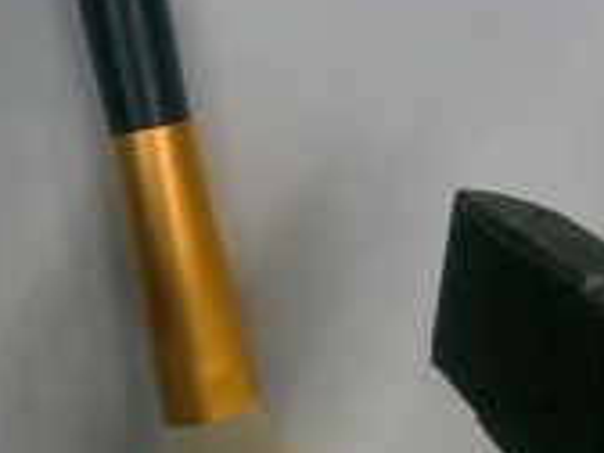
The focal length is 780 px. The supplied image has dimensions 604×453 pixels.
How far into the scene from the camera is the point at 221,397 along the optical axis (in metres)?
0.118

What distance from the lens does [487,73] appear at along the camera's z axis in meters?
0.137

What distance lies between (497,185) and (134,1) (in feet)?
0.222

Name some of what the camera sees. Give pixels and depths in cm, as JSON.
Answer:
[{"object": "ferrule", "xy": [181, 278], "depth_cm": 11.4}]

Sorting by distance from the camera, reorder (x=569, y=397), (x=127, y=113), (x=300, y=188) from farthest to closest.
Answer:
(x=300, y=188) > (x=127, y=113) > (x=569, y=397)

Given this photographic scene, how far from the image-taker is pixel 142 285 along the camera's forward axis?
115 mm

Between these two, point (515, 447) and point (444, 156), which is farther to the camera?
point (444, 156)

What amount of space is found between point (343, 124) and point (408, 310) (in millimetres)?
34

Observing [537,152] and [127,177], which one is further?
[537,152]

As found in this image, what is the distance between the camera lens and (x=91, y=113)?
0.394 feet

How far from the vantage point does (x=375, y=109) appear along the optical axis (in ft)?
0.434

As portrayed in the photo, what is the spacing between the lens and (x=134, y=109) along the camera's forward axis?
0.362ft

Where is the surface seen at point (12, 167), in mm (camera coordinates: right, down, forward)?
(-45, -10, 118)

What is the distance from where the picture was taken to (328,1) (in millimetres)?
128

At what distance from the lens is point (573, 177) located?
14.3 cm

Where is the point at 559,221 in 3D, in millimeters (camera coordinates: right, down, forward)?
(29, 0, 98)

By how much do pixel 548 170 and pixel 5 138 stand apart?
0.089 meters

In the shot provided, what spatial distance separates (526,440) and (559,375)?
0.034 ft
